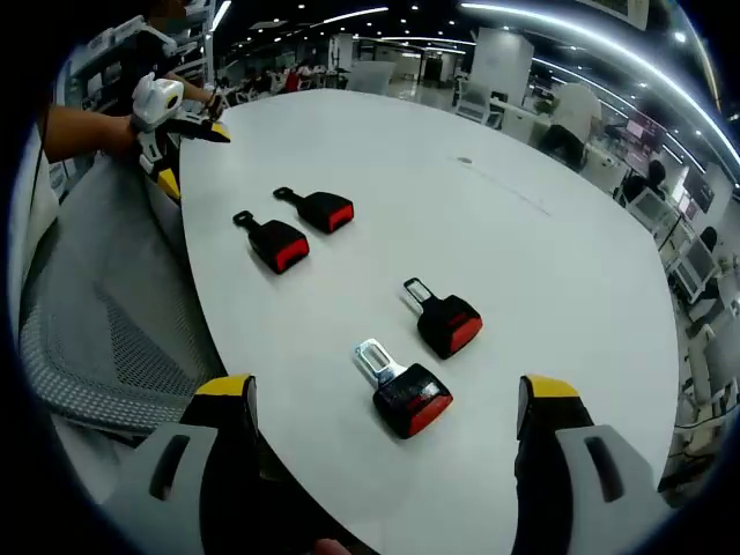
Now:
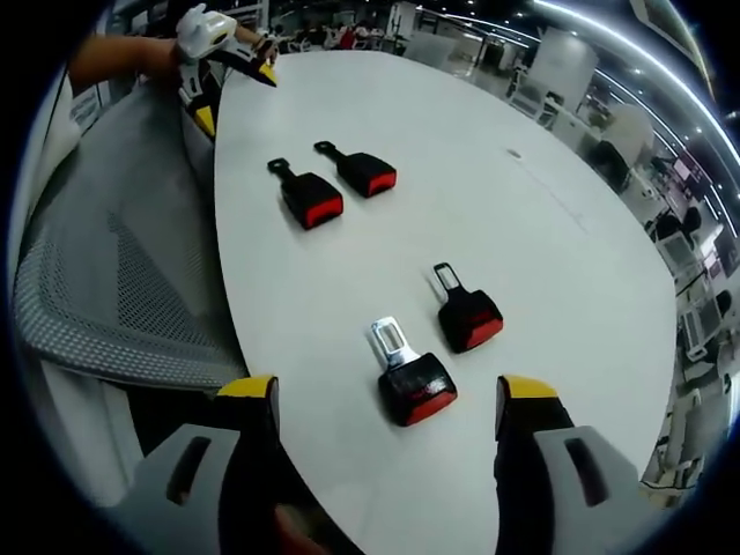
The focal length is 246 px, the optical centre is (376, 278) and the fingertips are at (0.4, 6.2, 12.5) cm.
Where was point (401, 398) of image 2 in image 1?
[397, 411]
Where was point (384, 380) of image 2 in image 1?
[378, 398]
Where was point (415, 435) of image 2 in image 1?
[420, 444]
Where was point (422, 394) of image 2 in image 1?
[417, 403]
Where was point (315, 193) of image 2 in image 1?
[280, 238]
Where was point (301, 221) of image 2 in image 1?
[272, 266]
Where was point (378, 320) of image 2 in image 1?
[361, 344]
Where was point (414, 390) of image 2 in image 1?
[408, 400]
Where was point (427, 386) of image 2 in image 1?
[419, 395]
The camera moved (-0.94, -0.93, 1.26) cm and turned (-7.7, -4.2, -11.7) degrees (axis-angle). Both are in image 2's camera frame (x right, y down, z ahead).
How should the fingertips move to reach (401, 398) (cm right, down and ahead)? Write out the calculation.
In image 1: (397, 411)
Lens distortion: too large to triangulate
Depth by eye ≈ 16.7 cm
Right of the camera ≈ 1.9 cm
Down from the camera ≈ 9.0 cm
From the fingertips = (right, down, depth) − fingertips = (1.9, 9.0, 16.7) − (0.4, 6.2, 12.5) = (1.5, 2.8, 4.2) cm
Between the fingers? no
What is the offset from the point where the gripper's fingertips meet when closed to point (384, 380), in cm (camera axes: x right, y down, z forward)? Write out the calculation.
In image 1: (378, 398)
Lens distortion: too large to triangulate
Depth by eye ≈ 17.9 cm
Right of the camera ≈ 0.6 cm
Down from the camera ≈ 8.0 cm
From the fingertips = (right, down, depth) − fingertips = (0.6, 8.0, 17.9) − (0.4, 6.2, 12.5) = (0.2, 1.8, 5.4) cm
Between the fingers? no
